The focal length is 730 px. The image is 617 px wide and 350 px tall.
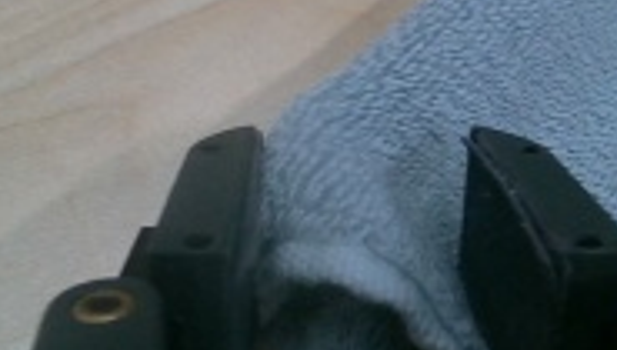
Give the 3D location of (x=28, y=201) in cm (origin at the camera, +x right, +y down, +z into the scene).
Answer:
(-4.3, 0.4, 11.1)

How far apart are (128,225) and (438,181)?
0.159ft

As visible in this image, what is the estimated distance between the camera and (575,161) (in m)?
0.122

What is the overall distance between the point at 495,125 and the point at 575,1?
4.8 centimetres

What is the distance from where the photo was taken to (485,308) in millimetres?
91

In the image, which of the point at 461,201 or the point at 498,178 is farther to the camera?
the point at 461,201

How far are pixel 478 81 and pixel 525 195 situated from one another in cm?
4.6

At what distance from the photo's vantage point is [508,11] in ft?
0.454

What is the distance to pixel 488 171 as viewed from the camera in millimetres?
90

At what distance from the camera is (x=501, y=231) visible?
85mm

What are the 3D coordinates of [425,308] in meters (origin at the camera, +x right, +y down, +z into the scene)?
(0.014, 0.016, 0.091)

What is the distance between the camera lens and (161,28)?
0.436 ft

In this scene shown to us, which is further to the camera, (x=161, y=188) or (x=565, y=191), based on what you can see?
(x=161, y=188)

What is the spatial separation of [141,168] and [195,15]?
35 mm

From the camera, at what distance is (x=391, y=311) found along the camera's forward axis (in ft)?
0.302

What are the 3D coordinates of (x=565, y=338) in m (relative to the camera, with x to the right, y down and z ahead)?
(0.026, 0.016, 0.074)

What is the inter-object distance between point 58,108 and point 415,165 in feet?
0.195

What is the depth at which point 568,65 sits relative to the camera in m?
0.137

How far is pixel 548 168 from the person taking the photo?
3.49 inches

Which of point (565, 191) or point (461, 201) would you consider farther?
point (461, 201)
